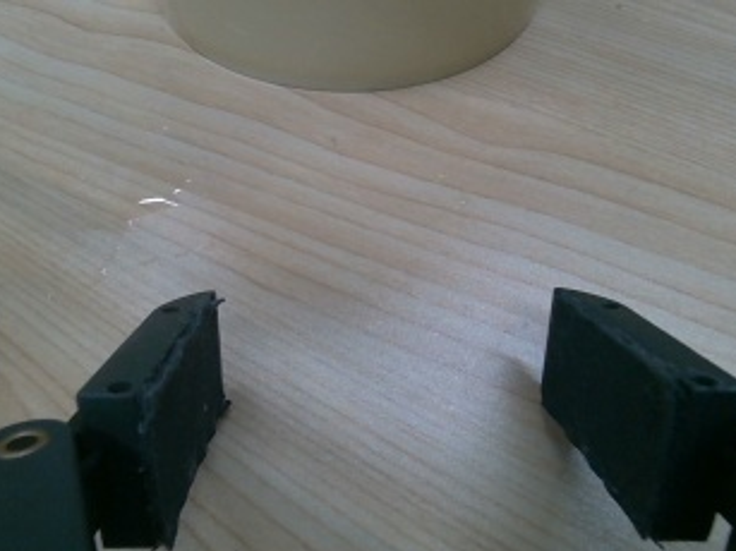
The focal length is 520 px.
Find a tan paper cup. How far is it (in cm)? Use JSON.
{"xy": [320, 44], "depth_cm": 14.0}
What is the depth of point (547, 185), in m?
0.134
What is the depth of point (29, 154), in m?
0.140
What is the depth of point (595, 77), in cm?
15.6
